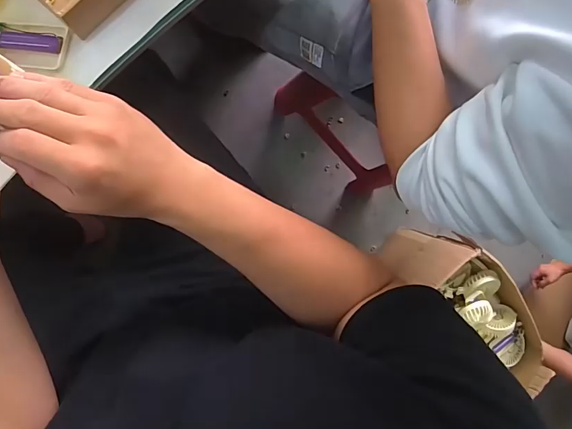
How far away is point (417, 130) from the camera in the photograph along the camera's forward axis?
0.34m

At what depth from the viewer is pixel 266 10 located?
0.62 meters

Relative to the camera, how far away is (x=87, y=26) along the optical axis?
0.34 metres

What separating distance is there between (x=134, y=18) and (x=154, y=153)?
0.566ft

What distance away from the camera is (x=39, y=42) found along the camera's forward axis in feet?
1.08

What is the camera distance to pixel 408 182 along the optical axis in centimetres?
37.0

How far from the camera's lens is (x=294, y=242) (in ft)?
1.16

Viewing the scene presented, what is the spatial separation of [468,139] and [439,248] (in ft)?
2.19

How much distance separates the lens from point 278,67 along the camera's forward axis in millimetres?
1096

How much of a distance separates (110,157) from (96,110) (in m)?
0.04

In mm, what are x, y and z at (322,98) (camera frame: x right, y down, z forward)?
(102, -299, 1085)

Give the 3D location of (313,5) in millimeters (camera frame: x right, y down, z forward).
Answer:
(55, -305, 580)

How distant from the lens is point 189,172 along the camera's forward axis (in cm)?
31.3

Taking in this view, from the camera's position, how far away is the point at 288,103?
1099 mm

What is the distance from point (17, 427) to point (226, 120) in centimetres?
94.4

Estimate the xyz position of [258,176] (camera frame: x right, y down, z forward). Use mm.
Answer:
(-72, -100, 1142)
